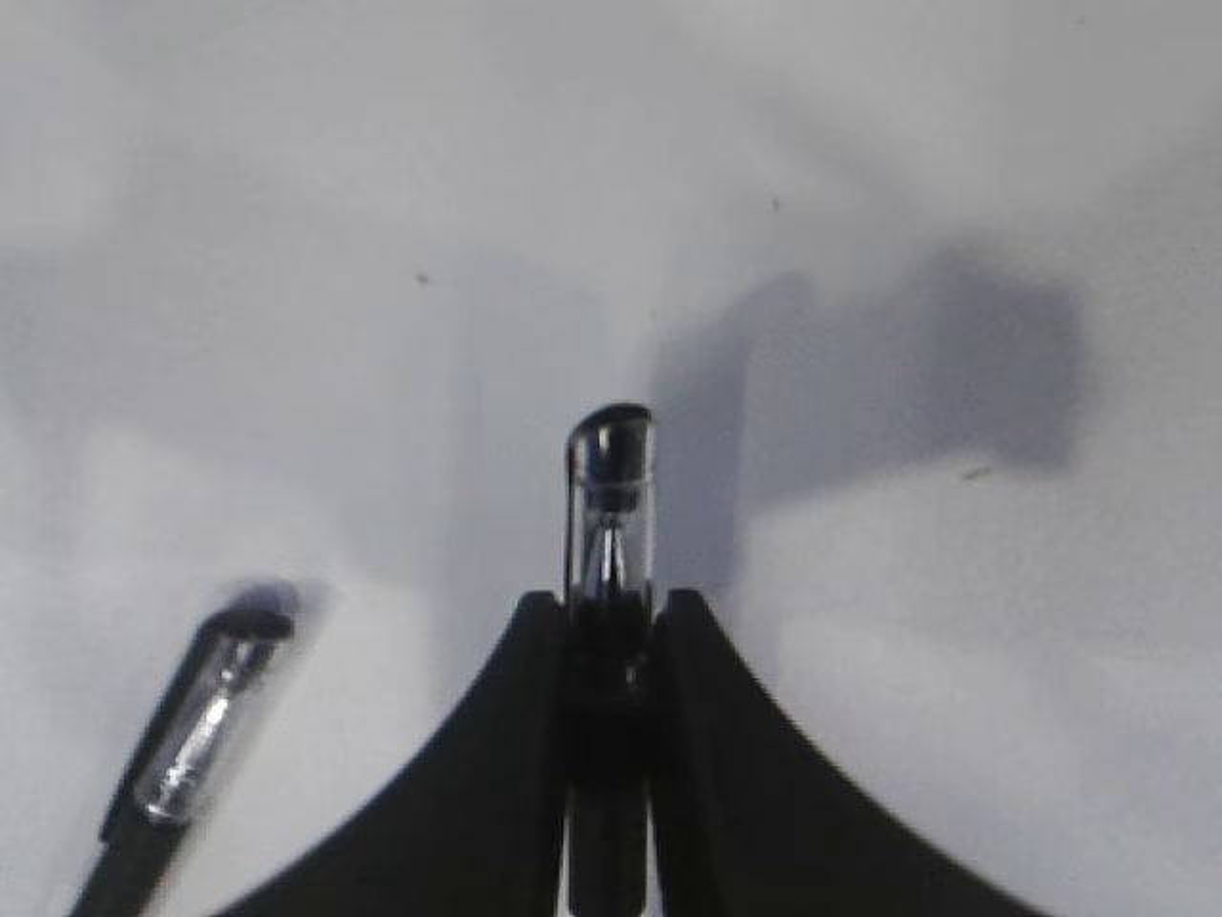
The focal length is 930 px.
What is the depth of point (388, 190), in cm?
13.0
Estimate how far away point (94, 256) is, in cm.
13.6
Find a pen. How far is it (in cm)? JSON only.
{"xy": [167, 782], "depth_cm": 14.5}
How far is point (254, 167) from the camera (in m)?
0.131
